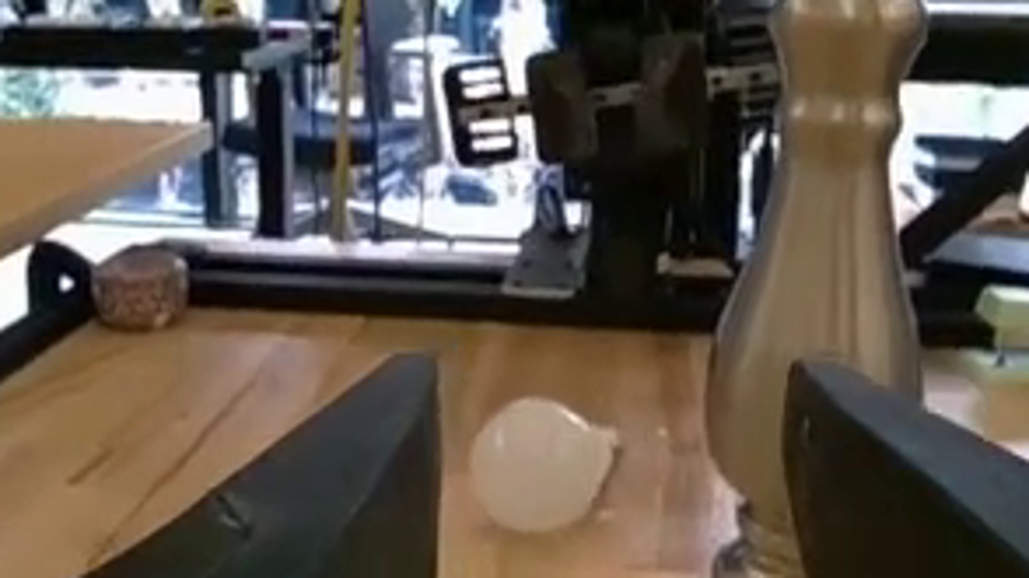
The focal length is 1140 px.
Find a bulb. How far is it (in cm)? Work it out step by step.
Pixel: (537, 450)
Opposite edges: (477, 437), (596, 497)
Span in pixels = sqrt((596 - 477)^2 + (497 - 437)^2) = 133 px
Physical span ≈ 6.0 cm
Depth = focal length * physical span / span in pixels = 1140 * 6.0 / 133 = 51.4 cm
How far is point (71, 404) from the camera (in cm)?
62.6
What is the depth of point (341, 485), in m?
0.08
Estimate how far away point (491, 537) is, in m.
0.50
